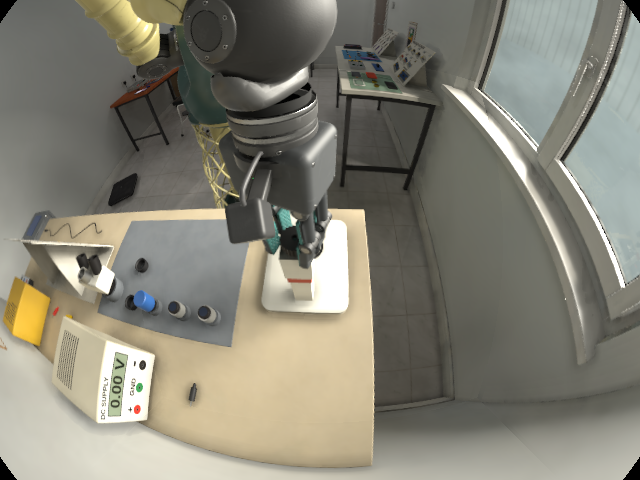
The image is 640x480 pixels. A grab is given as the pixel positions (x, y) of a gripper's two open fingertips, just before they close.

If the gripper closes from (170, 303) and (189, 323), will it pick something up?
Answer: Yes

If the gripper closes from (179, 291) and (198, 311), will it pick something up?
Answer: No

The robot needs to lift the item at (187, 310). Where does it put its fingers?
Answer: [[176, 322], [186, 301]]

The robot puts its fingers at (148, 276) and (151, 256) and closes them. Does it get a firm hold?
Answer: No

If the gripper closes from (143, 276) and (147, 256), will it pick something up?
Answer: Yes

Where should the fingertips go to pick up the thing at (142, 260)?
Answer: [[141, 278], [145, 255]]

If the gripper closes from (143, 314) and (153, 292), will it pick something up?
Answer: Yes

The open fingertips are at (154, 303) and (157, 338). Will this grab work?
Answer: No

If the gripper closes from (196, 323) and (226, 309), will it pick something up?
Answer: Yes

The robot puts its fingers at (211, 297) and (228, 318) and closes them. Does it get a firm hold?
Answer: No

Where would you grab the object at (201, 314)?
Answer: [[205, 328], [217, 306]]

